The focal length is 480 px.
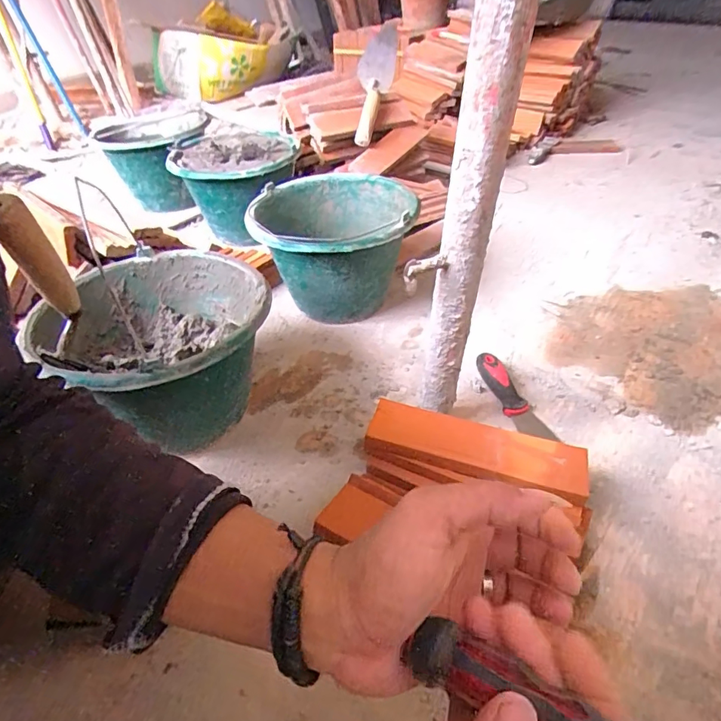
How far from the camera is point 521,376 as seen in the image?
2.257 feet

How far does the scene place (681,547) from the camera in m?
0.486

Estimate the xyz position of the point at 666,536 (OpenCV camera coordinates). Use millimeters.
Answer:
(317, 182, 495)

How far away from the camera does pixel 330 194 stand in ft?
2.815

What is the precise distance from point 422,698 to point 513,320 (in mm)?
551

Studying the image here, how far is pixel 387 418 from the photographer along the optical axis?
0.536 m

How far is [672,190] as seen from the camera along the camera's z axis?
1105mm

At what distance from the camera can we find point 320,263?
2.237ft

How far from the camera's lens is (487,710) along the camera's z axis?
18.0 cm

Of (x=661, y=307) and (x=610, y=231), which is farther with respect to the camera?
(x=610, y=231)

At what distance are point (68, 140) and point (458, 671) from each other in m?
1.972

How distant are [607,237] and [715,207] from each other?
0.319 m

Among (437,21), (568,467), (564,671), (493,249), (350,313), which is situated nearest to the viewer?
(564,671)

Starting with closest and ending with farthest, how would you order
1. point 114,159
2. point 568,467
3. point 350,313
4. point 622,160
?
point 568,467, point 350,313, point 114,159, point 622,160

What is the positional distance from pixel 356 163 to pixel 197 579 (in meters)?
1.000

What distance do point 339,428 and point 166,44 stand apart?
6.823 feet

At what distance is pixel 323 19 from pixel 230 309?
233.1 cm

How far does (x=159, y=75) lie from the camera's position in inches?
81.46

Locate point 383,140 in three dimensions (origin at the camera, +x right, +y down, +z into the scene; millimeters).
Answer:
(50, -479, 1041)

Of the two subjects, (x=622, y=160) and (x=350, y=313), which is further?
(x=622, y=160)

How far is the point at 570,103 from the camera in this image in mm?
1419

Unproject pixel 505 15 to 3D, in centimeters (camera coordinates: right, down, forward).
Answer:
(9.4, -22.3, 31.0)

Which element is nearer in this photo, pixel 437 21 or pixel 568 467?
pixel 568 467
